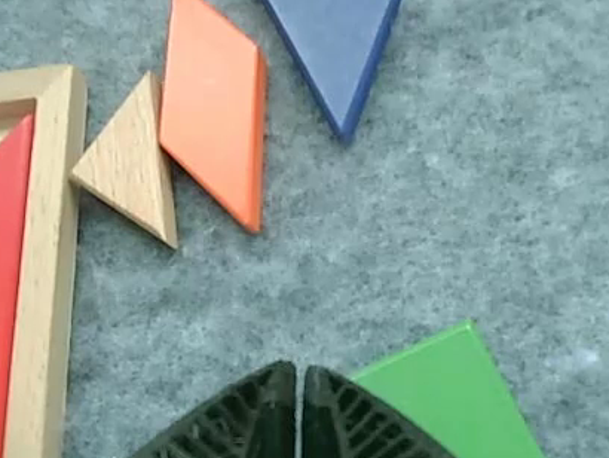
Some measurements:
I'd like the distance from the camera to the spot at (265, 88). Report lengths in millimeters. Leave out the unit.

174

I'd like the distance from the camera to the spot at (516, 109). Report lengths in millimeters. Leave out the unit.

164

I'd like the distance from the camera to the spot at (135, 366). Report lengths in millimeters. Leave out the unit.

160

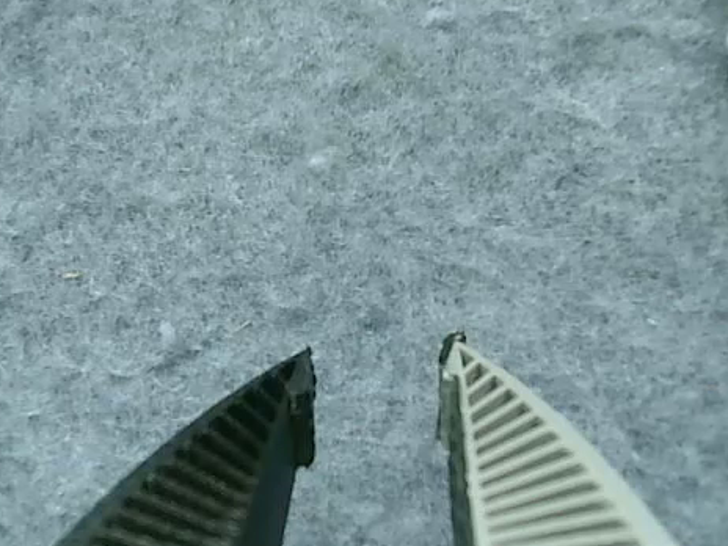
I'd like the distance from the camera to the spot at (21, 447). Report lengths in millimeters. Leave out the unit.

160

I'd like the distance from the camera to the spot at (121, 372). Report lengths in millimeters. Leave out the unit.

156

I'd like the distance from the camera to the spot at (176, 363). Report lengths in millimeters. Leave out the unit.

154

